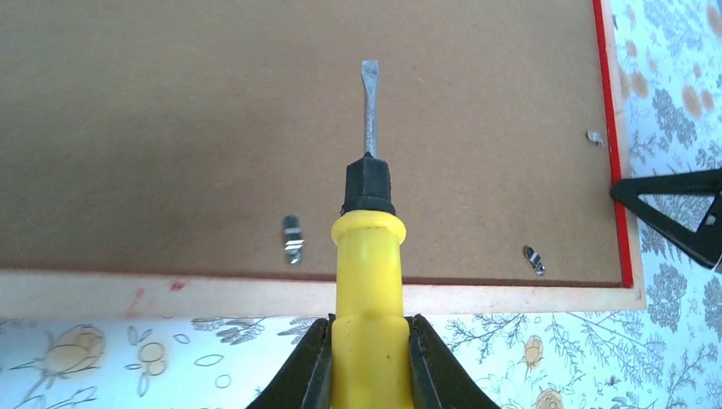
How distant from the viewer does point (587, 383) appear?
0.263 m

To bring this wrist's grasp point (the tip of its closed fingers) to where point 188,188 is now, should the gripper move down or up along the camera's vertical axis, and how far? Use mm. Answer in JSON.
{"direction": "up", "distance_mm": 41}

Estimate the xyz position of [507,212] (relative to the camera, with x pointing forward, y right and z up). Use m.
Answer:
(0.238, 0.094, -0.006)

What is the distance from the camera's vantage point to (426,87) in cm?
22.6

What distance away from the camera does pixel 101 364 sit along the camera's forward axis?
14.2cm

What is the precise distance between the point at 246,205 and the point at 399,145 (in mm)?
90

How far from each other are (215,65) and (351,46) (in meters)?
0.079

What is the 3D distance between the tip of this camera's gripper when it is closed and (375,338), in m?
0.021

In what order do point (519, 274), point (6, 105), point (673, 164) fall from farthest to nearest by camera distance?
point (673, 164)
point (519, 274)
point (6, 105)

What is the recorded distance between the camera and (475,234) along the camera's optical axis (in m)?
0.223

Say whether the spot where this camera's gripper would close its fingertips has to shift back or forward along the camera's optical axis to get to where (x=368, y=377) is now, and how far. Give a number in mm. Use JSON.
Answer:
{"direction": "back", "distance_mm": 25}

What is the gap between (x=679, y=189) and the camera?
0.260 metres

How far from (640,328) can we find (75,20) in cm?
42.5

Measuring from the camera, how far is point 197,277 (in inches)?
6.39

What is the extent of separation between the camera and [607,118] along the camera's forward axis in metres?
0.311

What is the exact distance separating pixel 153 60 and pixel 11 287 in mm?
108

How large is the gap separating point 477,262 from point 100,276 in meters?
0.189

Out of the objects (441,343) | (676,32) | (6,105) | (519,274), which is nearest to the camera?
(441,343)

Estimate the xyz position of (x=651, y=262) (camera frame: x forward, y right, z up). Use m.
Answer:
(0.325, 0.258, -0.053)

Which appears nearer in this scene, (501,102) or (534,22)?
(501,102)

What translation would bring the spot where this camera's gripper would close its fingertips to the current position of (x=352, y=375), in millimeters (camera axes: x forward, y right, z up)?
(-33, -3, 5)

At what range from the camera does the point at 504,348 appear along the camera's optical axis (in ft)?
0.769

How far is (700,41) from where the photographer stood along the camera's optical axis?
456 millimetres

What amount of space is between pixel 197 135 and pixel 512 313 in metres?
0.217

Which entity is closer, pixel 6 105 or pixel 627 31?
pixel 6 105

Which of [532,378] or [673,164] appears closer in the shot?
[532,378]

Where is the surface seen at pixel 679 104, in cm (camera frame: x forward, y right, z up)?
(40.2, 35.0, 10.9)
